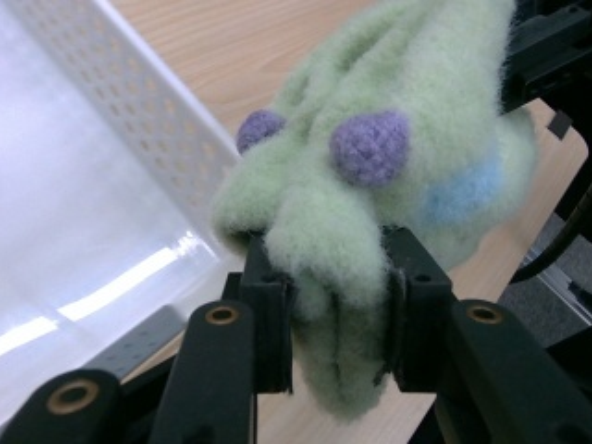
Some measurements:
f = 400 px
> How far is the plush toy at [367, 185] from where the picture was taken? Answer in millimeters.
78
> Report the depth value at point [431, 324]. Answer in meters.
0.070
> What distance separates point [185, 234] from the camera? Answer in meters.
0.237
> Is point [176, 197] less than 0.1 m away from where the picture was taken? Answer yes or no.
no
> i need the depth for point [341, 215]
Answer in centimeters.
7.5
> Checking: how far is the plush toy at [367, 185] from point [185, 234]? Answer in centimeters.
17.8
